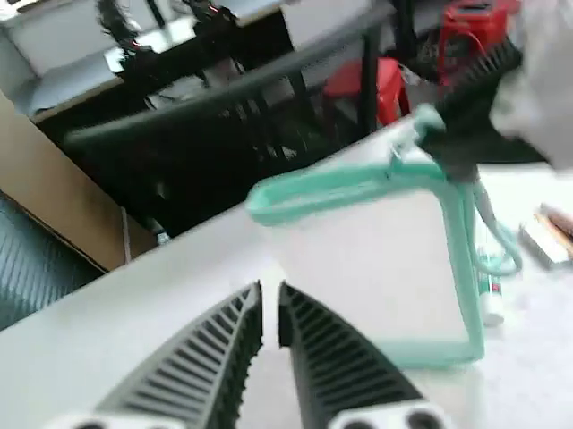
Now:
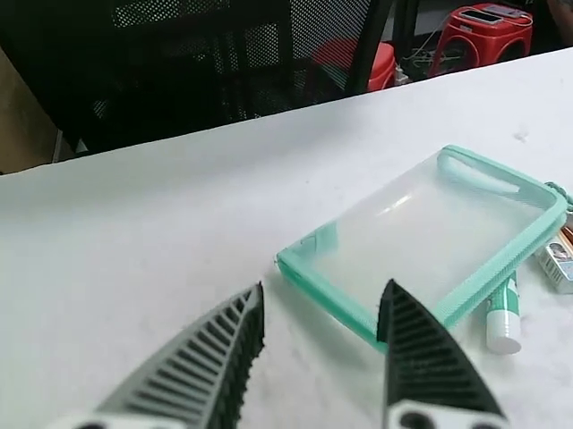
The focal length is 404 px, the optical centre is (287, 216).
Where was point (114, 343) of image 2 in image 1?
hidden
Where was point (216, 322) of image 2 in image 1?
on the gripper
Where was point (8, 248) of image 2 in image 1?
[139, 319]
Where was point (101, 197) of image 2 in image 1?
[191, 265]
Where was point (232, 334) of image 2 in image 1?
on the gripper
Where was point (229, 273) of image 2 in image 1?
hidden
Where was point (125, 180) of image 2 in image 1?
[204, 247]
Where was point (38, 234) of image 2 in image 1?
[156, 304]
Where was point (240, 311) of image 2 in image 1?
on the gripper
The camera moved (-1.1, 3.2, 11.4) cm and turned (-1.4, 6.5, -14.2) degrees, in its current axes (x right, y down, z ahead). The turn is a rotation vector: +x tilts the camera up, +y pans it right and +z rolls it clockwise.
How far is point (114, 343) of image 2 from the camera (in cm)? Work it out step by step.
In image 1: hidden, so can't triangulate
Estimated depth ≈ 29.2 cm
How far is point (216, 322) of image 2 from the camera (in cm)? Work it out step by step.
In image 1: it moves with the camera, so can't triangulate
Estimated depth ≈ 11.0 cm
